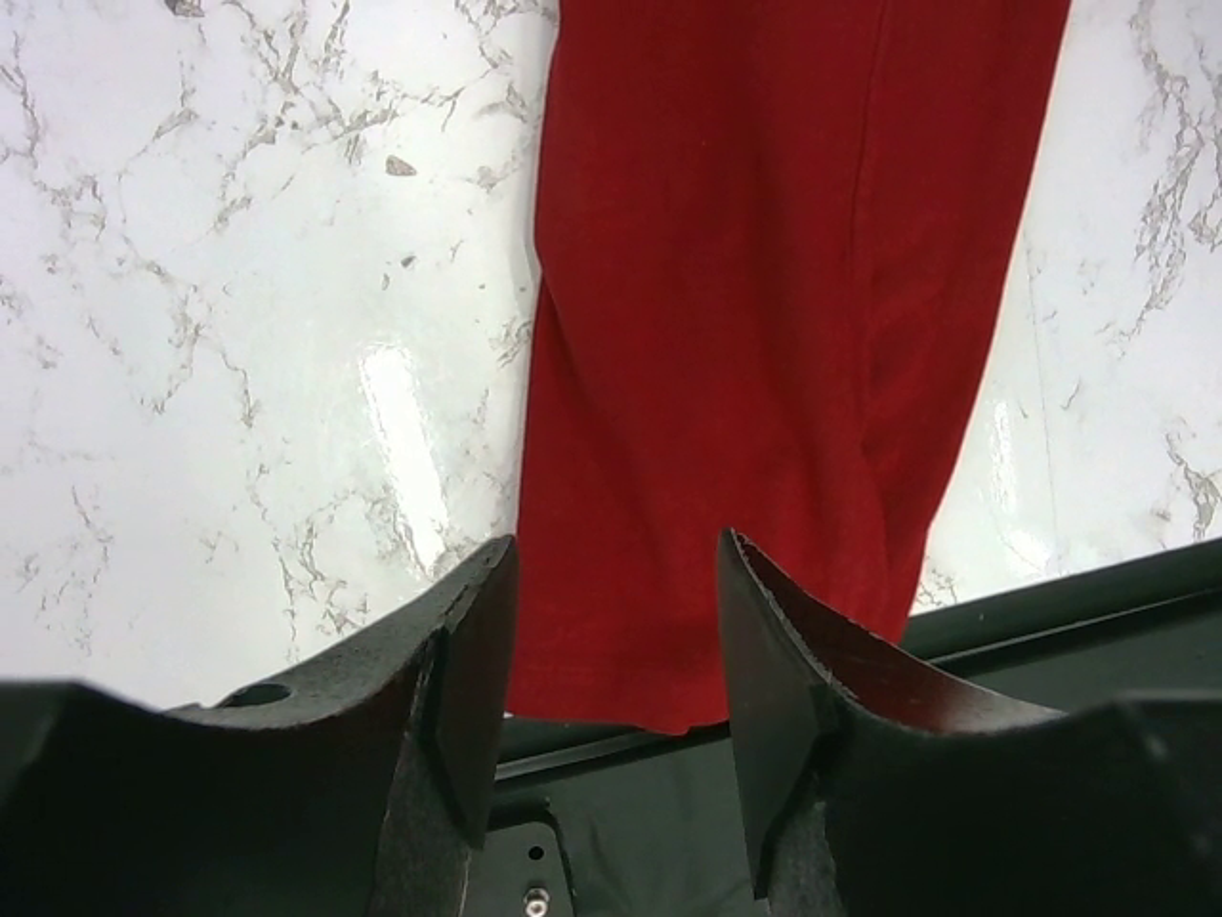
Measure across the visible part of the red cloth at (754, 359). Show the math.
Physical size ≈ 17.9 cm
Edges: (533, 347), (979, 372)
Size in the image = sqrt((979 - 533)^2 + (372 - 347)^2) = 447 px
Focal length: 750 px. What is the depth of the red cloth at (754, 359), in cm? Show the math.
Depth = focal length * physical size / size in the image = 750 * 17.9 / 447 = 30.0 cm
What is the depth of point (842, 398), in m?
0.291
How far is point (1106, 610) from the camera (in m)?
0.336
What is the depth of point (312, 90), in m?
0.261
